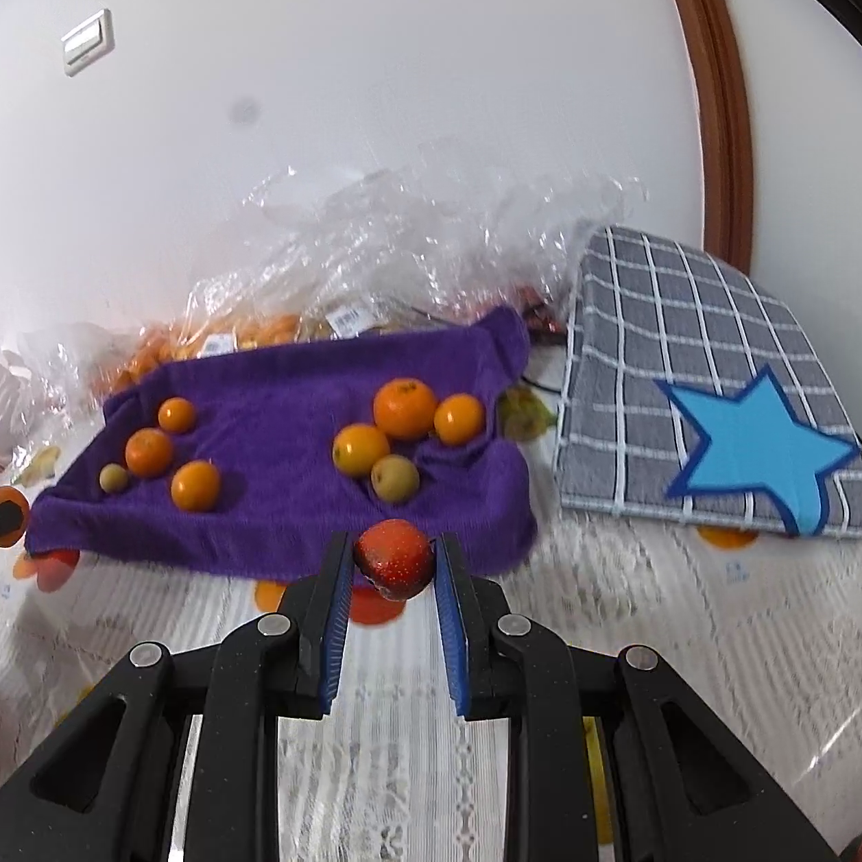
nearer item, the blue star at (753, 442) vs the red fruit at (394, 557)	red fruit
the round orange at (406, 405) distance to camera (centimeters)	27
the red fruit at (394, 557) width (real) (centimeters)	2
